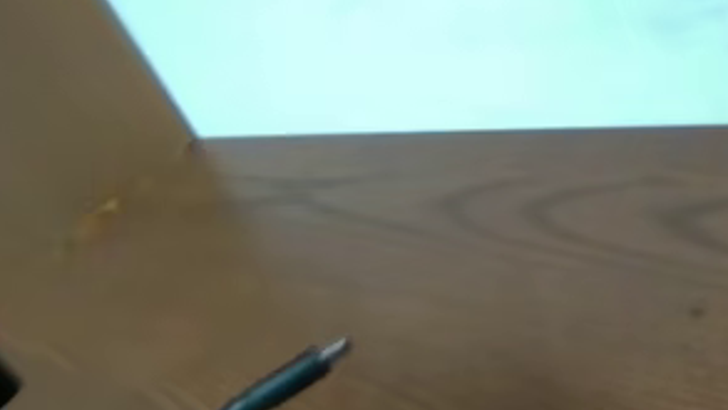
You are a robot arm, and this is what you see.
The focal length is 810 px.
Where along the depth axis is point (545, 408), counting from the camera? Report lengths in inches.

roughly 16.4 inches

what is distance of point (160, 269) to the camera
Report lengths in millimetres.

roughly 771 millimetres

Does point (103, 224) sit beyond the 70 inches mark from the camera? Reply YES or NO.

NO

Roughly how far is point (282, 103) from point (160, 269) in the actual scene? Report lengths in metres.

roughly 0.227 metres

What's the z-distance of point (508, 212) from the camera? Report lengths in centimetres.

roughly 58.8 centimetres

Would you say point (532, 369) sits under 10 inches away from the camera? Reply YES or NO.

NO

